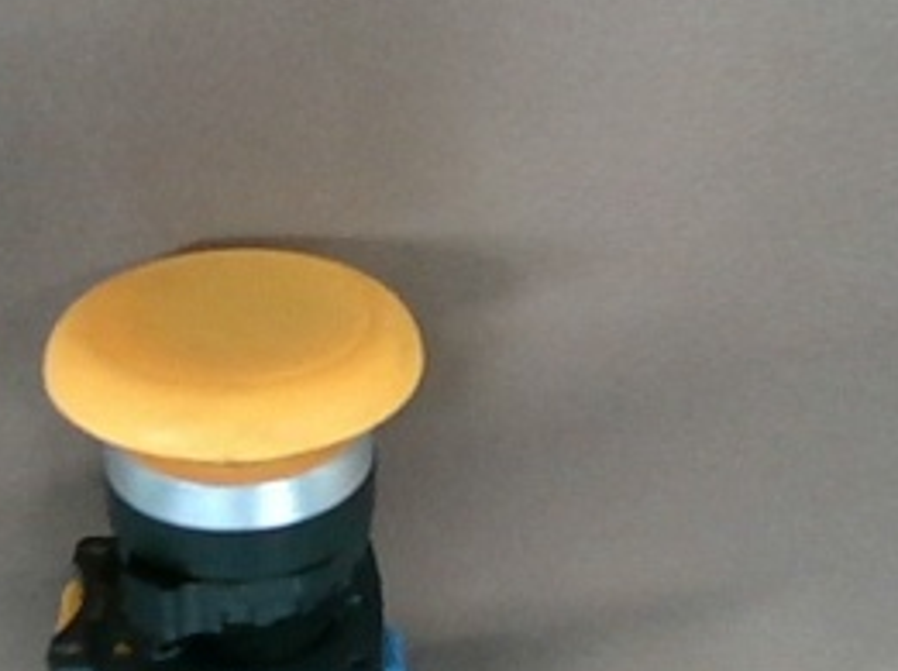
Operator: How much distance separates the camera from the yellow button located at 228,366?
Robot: About 5 in.
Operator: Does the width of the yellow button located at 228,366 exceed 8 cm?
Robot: Nope.
